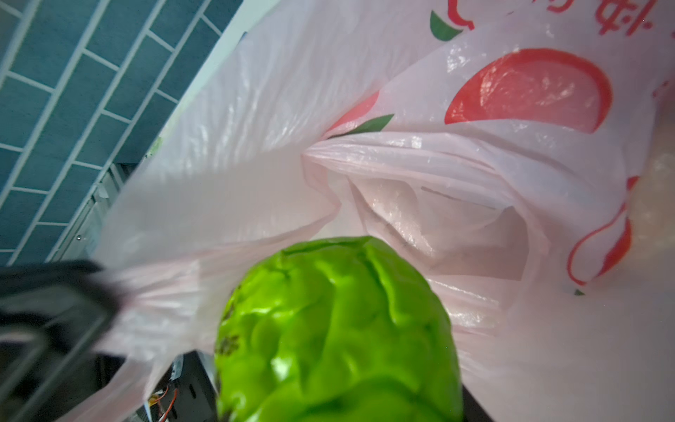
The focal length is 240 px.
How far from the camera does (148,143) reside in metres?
0.415

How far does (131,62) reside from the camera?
1.084 feet

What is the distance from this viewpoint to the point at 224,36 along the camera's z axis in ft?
1.075

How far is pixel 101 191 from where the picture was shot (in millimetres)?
409

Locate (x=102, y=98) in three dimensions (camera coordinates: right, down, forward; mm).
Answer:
(-337, -158, 336)

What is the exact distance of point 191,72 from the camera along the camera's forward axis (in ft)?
1.257

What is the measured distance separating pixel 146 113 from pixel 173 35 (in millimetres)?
122

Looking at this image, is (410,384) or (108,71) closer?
(410,384)

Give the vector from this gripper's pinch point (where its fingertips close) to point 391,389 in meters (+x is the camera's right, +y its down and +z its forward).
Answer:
(0.011, -0.016, -0.044)

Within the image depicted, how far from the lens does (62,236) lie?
42.7cm

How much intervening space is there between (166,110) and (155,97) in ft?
0.081

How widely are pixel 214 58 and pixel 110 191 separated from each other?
28.0 centimetres

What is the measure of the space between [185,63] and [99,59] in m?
0.101

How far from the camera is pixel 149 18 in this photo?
1.027 feet

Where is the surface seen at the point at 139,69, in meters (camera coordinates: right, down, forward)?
(-0.287, -0.199, 0.341)

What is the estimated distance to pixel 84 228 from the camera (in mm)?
420

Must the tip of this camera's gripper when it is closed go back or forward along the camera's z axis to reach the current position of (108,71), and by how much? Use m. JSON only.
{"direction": "forward", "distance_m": 0.226}

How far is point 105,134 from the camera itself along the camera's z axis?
1.204ft

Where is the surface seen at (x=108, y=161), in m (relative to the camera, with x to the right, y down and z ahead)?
(-0.386, -0.087, 0.395)

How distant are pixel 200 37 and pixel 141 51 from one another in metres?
0.081

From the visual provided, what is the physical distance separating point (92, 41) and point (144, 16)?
0.223 feet

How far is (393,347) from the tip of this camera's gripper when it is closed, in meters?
0.048

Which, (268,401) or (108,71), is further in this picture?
(108,71)
